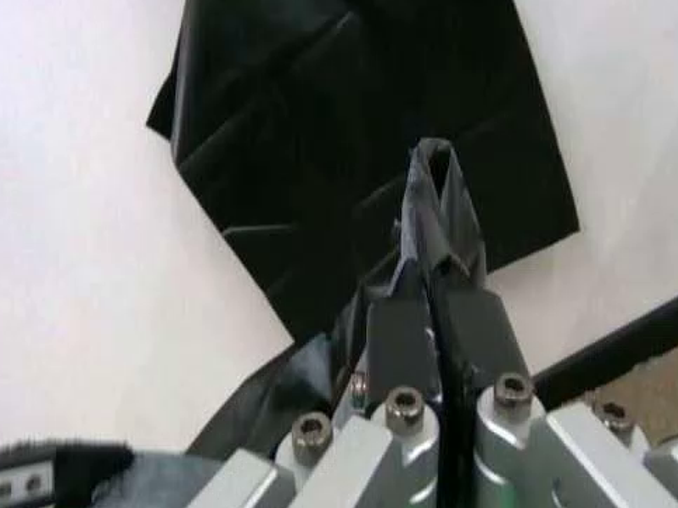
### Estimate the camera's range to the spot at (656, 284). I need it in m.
Close to 0.494 metres.

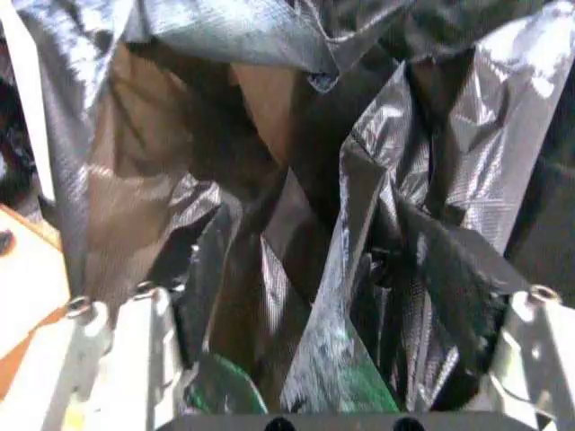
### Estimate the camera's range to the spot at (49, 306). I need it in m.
Close to 0.503 metres.

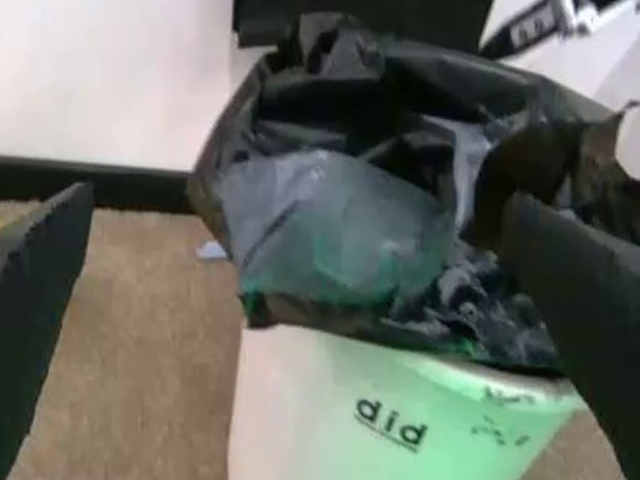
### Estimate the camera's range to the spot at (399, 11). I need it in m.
Close to 0.609 metres.

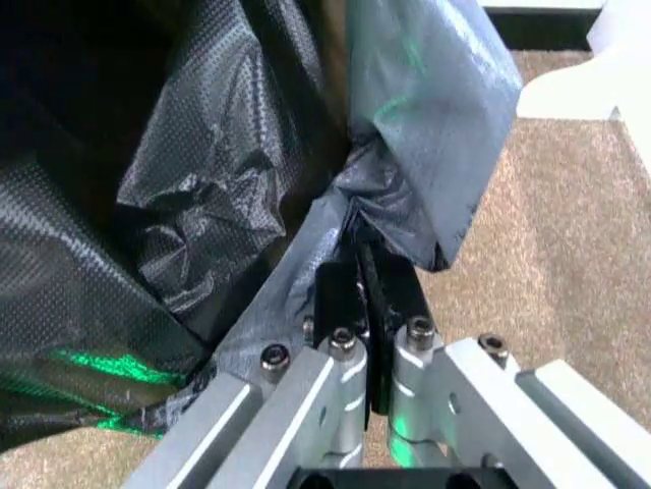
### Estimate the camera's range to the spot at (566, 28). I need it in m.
Close to 0.520 metres.

